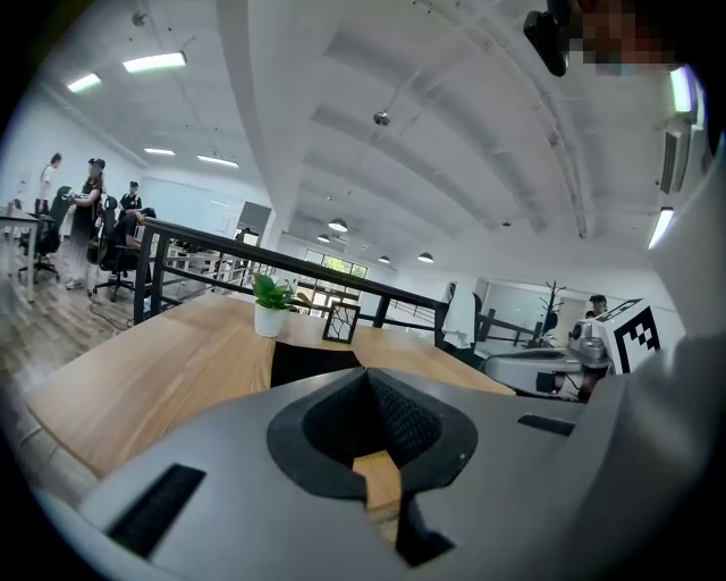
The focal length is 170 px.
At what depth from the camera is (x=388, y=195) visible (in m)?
4.273

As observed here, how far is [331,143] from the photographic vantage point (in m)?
2.920

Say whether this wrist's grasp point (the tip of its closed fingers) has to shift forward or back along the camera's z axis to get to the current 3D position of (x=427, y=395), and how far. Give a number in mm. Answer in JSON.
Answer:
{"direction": "back", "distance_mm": 40}

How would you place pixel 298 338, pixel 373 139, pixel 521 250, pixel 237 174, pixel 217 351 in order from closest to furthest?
1. pixel 217 351
2. pixel 298 338
3. pixel 373 139
4. pixel 237 174
5. pixel 521 250

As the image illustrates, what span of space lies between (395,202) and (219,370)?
16.540 feet

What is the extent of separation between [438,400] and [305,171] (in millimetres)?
5084

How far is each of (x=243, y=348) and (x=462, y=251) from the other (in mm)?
6301

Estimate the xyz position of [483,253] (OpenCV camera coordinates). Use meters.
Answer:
(3.797, -1.026, 4.776)

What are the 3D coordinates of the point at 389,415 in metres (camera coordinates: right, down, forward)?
(0.013, 0.069, 0.077)

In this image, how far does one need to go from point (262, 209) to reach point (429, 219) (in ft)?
16.253

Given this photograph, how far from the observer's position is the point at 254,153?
5.235 feet

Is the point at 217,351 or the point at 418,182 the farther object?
the point at 418,182

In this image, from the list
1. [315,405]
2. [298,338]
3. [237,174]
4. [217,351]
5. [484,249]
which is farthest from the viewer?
[484,249]

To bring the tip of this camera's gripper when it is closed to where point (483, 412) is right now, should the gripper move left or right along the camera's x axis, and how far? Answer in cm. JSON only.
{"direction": "right", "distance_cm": 3.7}

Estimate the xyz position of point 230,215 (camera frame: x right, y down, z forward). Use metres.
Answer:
(-3.742, -1.983, 3.877)

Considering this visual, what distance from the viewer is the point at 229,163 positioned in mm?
3038

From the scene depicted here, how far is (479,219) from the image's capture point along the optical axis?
4.099 m

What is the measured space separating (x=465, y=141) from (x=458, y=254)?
157.65 inches

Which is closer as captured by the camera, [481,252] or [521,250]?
[521,250]

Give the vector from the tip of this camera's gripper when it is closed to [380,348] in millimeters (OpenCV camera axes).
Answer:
(57, 203, 558)

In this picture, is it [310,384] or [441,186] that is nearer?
[310,384]

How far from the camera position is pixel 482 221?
4123mm

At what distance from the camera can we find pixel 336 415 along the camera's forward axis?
7.4cm

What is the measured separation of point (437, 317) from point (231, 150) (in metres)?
5.228

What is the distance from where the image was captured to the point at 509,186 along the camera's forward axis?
8.195 ft

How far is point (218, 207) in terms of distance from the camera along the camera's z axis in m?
3.699

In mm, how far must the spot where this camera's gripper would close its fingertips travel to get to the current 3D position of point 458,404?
61
